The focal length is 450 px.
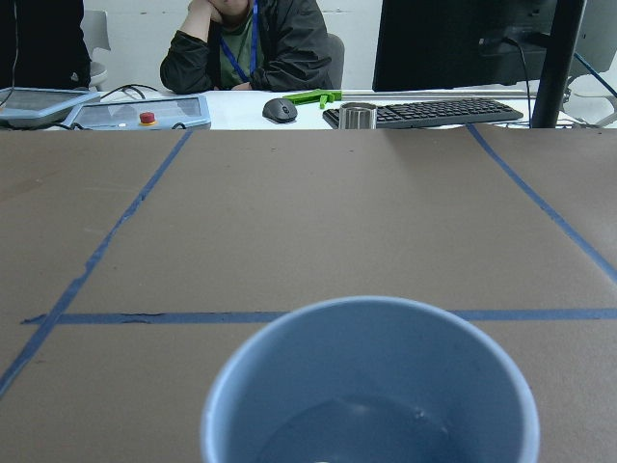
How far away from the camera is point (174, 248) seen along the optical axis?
1.223 feet

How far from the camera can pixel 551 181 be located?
49.0 cm

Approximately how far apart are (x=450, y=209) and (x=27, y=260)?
374 millimetres

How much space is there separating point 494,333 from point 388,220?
15.7 cm

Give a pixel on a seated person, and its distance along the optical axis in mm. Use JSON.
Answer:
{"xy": [251, 47], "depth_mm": 1339}

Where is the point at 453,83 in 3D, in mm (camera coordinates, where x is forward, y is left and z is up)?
(726, -234, 239)

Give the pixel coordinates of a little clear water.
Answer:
(365, 428)

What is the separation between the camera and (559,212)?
1.402ft

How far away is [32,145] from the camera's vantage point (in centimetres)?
59.2

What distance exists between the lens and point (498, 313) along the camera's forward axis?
302 millimetres

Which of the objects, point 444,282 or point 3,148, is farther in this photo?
point 3,148

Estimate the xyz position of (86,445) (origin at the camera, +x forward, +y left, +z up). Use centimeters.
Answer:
(21.6, 10.9, -10.5)

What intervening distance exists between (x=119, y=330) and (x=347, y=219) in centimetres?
21.8

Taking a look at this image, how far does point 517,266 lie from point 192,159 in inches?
15.10

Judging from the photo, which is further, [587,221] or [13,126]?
[13,126]

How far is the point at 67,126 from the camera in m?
0.887

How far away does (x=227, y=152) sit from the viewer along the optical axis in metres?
0.568

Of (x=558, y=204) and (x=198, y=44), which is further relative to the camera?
(x=198, y=44)

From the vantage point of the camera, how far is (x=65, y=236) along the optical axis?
38.8 centimetres
